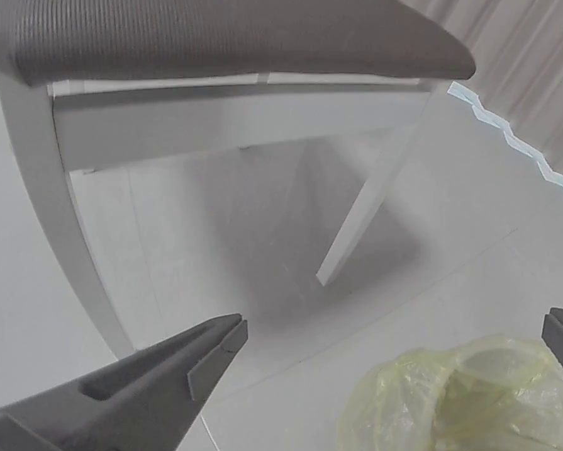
[request] Could you figure out which of the point at 178,87 and the point at 548,183 is farther away? Return JSON.
[reply] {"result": "point at 548,183"}
[request] depth check: the point at 182,33 vs the point at 517,424, which is farther
Return JSON.
[reply] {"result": "point at 517,424"}
[request] Between the point at 517,424 and the point at 358,412, what's the distance (metres)? Return JSON.
[reply] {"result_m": 0.218}
[request] What depth would a depth sensor at the camera report for the point at 358,412 (metres)? Return JSON.
[reply] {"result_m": 0.293}
[request] camera to the point at 250,131 longer than camera to the point at 250,244? Return JSON.
[reply] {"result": false}
